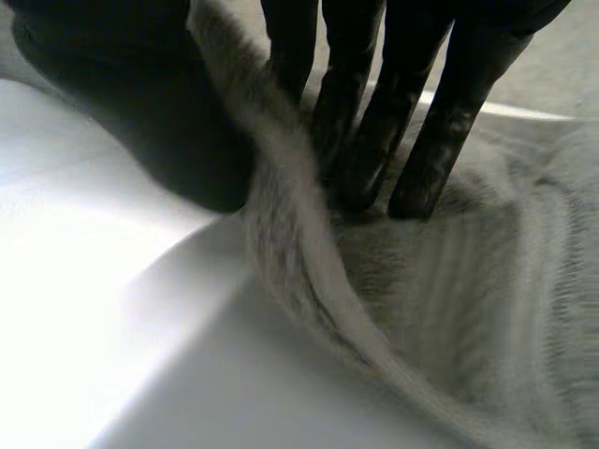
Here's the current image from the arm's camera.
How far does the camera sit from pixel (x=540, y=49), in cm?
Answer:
53.9 cm
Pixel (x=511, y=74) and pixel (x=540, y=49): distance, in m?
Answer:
0.047 m
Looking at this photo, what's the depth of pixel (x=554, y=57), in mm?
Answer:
536 mm
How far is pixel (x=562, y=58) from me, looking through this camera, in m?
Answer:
0.533 m
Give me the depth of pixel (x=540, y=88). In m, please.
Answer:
0.557 m
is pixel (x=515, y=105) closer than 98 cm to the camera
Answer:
yes
